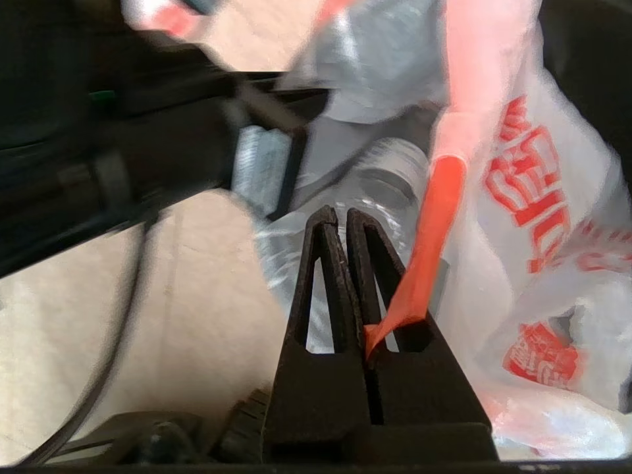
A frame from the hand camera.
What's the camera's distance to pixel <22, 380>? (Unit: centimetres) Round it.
76 centimetres
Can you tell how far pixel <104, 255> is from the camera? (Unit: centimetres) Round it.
62 centimetres
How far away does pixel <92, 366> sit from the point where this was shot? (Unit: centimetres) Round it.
70 centimetres
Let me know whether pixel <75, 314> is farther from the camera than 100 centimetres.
no
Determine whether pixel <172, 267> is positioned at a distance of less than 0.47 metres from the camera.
no
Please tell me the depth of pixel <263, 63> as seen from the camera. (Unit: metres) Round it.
0.50 metres
